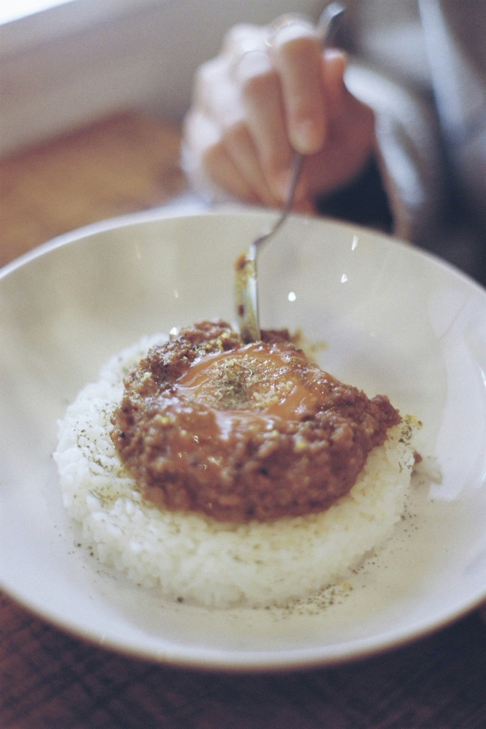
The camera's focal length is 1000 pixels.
Is the spot at pixel (x=78, y=350) or the spot at pixel (x=238, y=482) the nearer one?
Answer: The spot at pixel (x=238, y=482) is closest.
How far away does the mound of white rice sit from the point where this was shot?
Answer: It's roughly 373 mm from the lens.
Report the depth value at the spot at pixel (x=284, y=537).
Answer: Around 374 mm.
What distance separates the spot at pixel (x=202, y=496) from the camera?
Answer: It's 372 mm away.
How far would I have to move to get from the spot at pixel (x=284, y=537) to the mound of white rice at (x=205, y=539) in a straight line?
Answer: Estimated: 29 mm.
